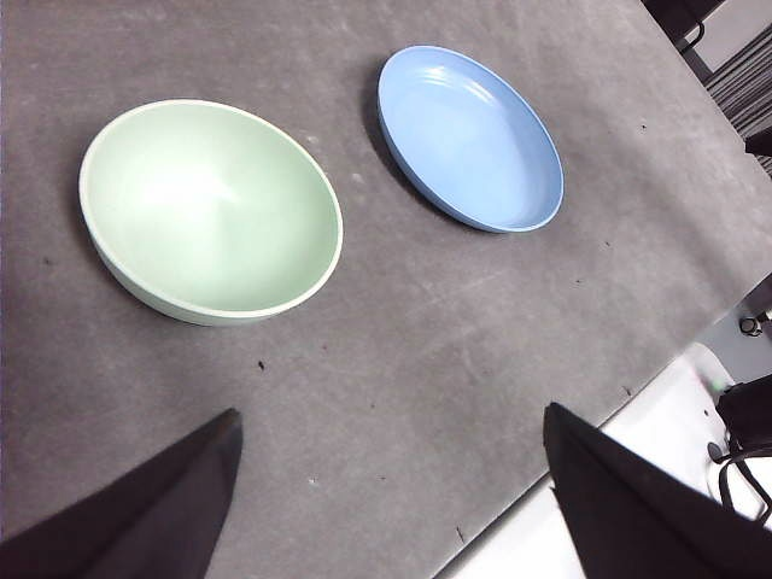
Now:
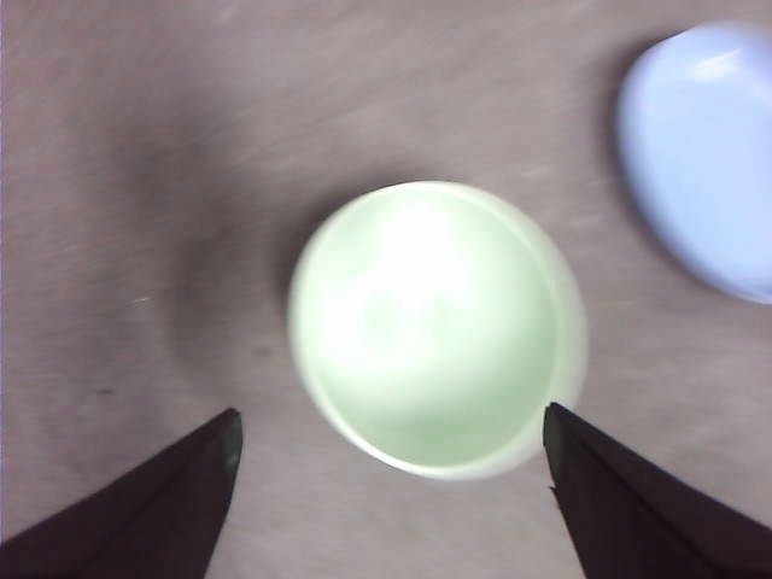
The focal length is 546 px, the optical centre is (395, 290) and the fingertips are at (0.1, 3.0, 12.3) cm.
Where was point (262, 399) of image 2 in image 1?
[51, 303]
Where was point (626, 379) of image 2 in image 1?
[403, 291]
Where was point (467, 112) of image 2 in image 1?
[250, 88]
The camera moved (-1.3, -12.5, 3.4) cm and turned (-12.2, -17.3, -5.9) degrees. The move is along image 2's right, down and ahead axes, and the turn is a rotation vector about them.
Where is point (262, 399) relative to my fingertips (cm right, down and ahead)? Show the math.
Match in image 1: (51, 303)
Lens distortion: small
Without the rotation = (51, 303) rotated by (12.2, 17.3, 5.9) degrees = (251, 167)
Disparity in y = 167 - 399 = -232 px
Pixels from centre = 167 - 290 = -123 px
Depth = (focal length × move down - pixels from centre × move ahead) / disparity = (546 × (-12.5) - (-123) × 3.4) / (-232) = (-6825 - (-418.2)) / (-232) = -6406.8 / (-232) = 27.6 cm
Right of the camera = (x - centre x) × depth / focal length = (262 - 395) × 27.6 / 546 = -6.7 cm
Down from the camera = (y - centre y) × depth / focal length = (399 - 290) × 27.6 / 546 = 5.5 cm
Offset = (right, down, depth) - fingertips = (-6.7, 5.5, 27.6) - (0.1, 3.0, 12.3) = (-6.8, 2.5, 15.3) cm
Between the fingers? no
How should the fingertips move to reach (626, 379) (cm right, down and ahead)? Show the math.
Match in image 1: (403, 291)
Lens distortion: small
Without the rotation = (403, 291) rotated by (12.2, 17.3, 5.9) degrees = (583, 179)
Disparity in y = 179 - 379 = -200 px
Pixels from centre = 179 - 290 = -111 px
Depth = (focal length × move down - pixels from centre × move ahead) / disparity = (546 × (-12.5) - (-111) × 3.4) / (-200) = (-6825 - (-377.4)) / (-200) = -6447.6 / (-200) = 32.2 cm
Right of the camera = (x - centre x) × depth / focal length = (626 - 395) × 32.2 / 546 = 13.6 cm
Down from the camera = (y - centre y) × depth / focal length = (379 - 290) × 32.2 / 546 = 5.2 cm
Offset = (right, down, depth) - fingertips = (13.6, 5.2, 32.2) - (0.1, 3.0, 12.3) = (13.5, 2.2, 19.9) cm
Between the fingers? no
